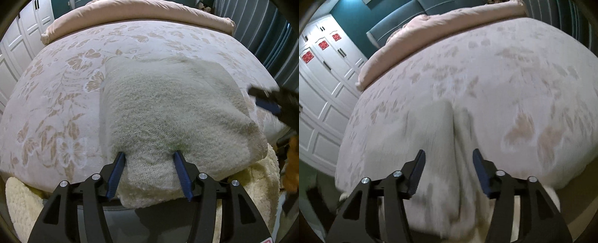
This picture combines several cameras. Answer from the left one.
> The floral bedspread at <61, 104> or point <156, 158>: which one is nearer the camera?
Point <156, 158>.
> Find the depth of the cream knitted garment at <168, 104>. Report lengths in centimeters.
12.8 centimeters.
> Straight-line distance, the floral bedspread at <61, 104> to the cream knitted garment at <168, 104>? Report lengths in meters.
0.230 meters.
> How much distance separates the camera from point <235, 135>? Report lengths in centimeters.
12.3 centimeters.
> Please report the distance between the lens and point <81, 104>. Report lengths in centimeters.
20.1 centimeters.
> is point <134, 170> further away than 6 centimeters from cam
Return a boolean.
True
